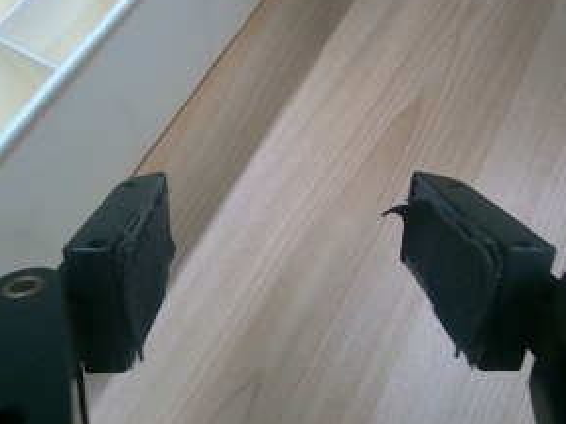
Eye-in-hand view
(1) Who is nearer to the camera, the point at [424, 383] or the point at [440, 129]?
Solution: The point at [424, 383]
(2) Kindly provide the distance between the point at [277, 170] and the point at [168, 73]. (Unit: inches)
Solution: 2.4 inches
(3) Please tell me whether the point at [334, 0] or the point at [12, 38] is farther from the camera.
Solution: The point at [334, 0]
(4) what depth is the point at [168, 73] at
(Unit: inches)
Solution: 6.8 inches
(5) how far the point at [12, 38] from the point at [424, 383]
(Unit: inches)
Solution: 8.4 inches
